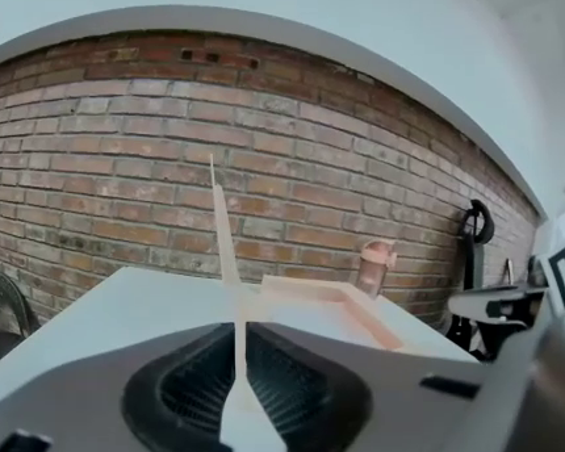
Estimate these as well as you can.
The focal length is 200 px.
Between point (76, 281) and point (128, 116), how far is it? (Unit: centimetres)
Around 52.3 cm, point to point.
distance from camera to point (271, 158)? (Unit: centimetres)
Roughly 51.3 cm.
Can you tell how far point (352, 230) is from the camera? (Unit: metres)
Roughly 0.614 m from the viewpoint.
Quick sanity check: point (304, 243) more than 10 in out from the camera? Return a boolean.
True
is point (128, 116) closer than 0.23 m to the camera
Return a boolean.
False
